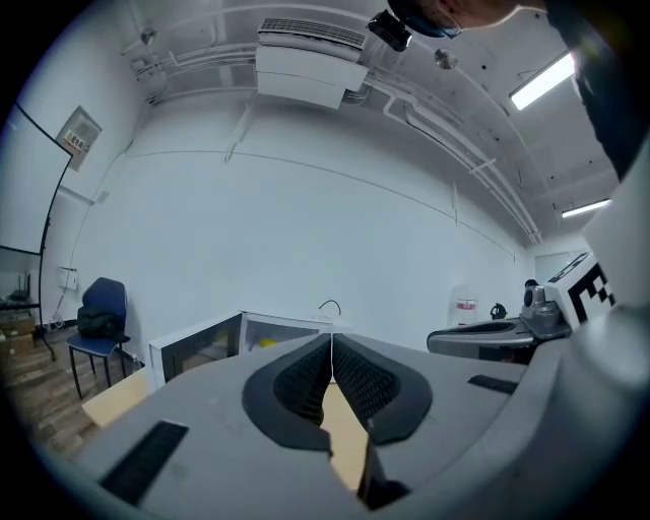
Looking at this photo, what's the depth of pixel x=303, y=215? approximately 110.6 centimeters
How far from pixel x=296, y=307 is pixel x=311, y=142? approximately 141.5 centimeters
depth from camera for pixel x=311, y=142 approximately 120.3 centimeters
